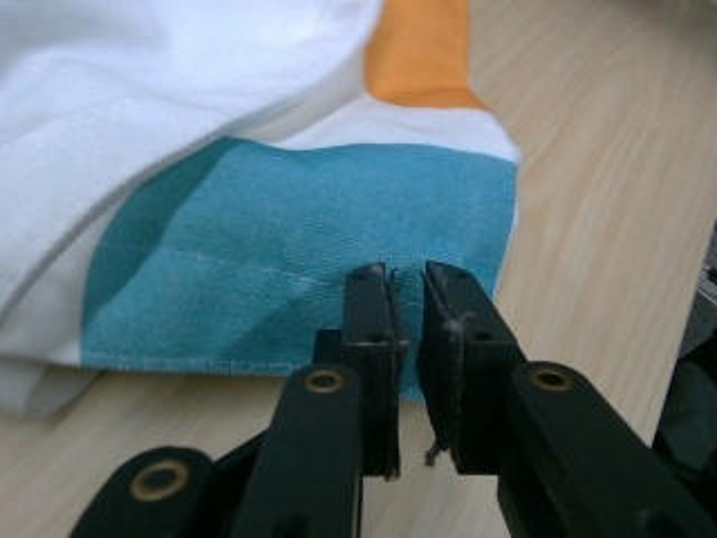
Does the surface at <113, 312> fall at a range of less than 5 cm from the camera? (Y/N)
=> N.
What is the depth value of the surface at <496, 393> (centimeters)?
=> 7.4 cm.
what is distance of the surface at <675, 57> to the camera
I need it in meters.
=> 0.280 m.
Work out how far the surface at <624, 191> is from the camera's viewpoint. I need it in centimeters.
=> 20.1 cm.
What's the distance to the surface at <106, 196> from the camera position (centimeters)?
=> 10.2 cm.
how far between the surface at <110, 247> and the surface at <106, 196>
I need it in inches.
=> 0.4 in.
